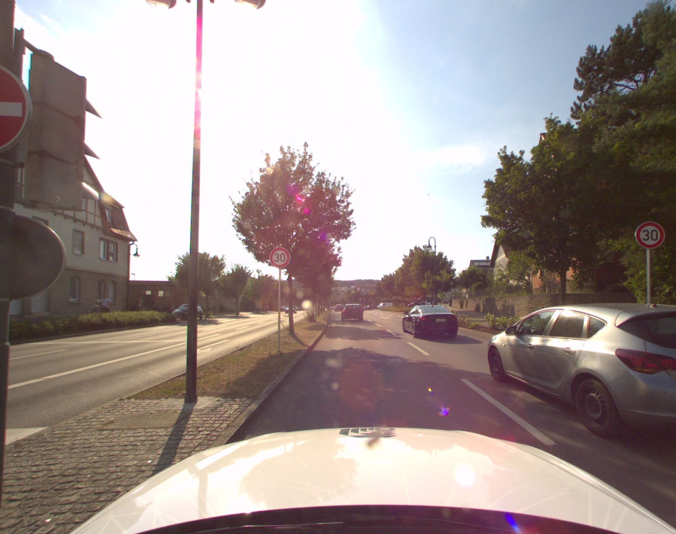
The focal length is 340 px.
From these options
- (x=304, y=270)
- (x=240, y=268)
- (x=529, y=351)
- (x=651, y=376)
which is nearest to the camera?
(x=651, y=376)

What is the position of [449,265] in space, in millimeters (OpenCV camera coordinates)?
(12231, -137, 36366)

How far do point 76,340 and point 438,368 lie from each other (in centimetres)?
1641

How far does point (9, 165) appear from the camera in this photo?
260 centimetres

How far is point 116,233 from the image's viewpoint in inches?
1065

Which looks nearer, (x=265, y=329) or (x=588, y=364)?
(x=588, y=364)

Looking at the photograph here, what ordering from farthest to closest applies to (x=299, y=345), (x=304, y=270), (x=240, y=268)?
(x=240, y=268) > (x=304, y=270) > (x=299, y=345)

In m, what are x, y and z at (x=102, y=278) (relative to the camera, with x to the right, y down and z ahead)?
(-16.83, 0.95, 25.84)

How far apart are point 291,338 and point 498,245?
28.5ft

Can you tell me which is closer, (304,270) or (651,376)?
(651,376)

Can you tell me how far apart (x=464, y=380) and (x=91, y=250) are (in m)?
26.9

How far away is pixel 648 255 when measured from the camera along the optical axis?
398 inches

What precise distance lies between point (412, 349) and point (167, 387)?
7.12 metres

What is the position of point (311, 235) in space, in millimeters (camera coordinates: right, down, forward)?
(-1009, -1165, 13659)

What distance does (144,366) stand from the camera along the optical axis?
27.7 ft

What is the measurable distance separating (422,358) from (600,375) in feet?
18.0

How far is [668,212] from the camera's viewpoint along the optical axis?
347 inches

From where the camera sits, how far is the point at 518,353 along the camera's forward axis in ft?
16.9

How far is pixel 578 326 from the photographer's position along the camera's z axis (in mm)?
4106

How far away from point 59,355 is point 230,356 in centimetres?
638

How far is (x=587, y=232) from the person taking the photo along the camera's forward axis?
29.3 ft

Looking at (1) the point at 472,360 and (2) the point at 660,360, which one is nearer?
(2) the point at 660,360

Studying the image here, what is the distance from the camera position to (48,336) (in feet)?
53.9
